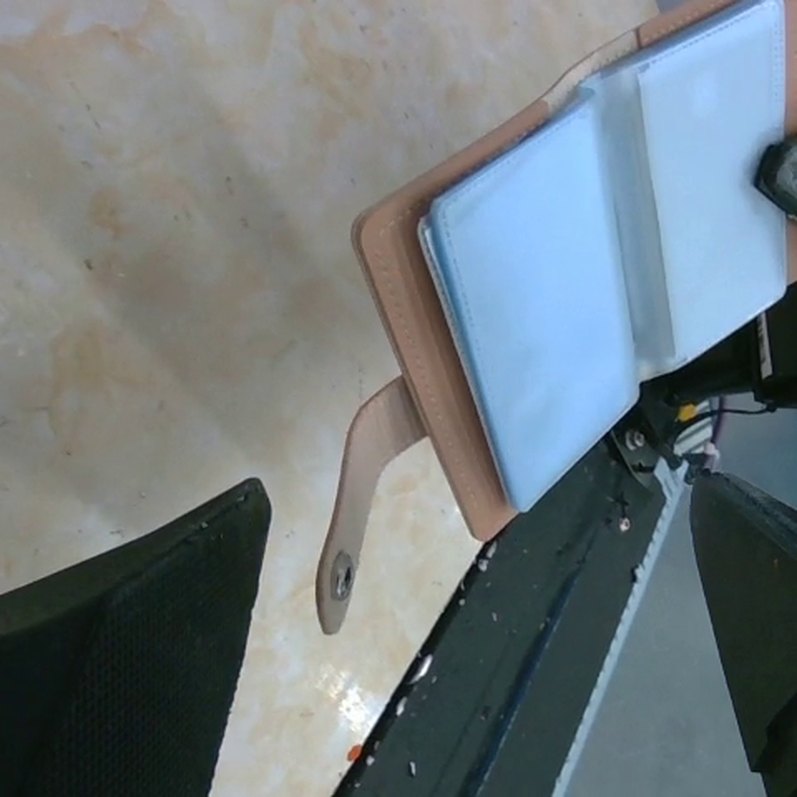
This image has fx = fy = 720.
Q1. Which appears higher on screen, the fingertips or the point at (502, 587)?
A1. the fingertips

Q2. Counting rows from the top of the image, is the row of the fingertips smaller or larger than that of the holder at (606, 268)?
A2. larger

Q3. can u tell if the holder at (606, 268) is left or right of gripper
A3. right

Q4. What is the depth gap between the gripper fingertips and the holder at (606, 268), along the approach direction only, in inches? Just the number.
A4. 2.6

